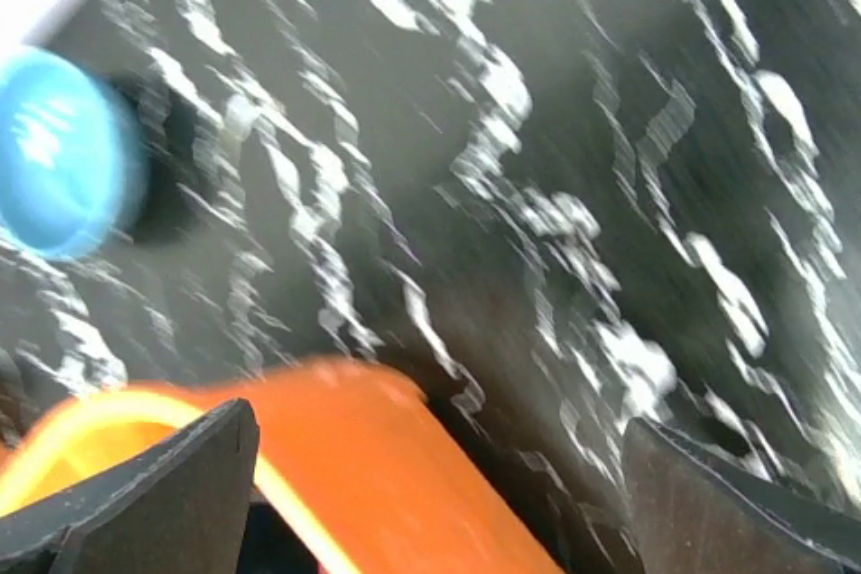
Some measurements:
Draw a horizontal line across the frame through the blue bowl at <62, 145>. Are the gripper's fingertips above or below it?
below
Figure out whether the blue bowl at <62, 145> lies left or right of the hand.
left
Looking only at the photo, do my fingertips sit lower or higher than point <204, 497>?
higher
